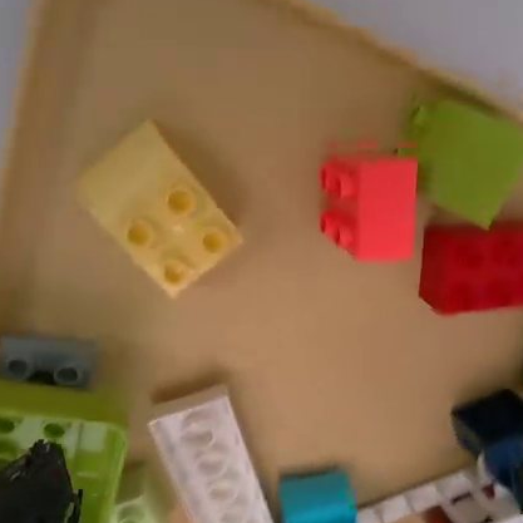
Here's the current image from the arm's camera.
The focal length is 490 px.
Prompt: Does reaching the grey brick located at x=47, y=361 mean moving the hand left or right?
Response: Left.

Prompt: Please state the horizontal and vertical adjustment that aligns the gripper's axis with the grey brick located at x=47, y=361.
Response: Left by 3.3 inches; down by 0.9 inches.

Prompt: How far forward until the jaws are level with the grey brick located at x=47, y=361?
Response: 2.8 inches.

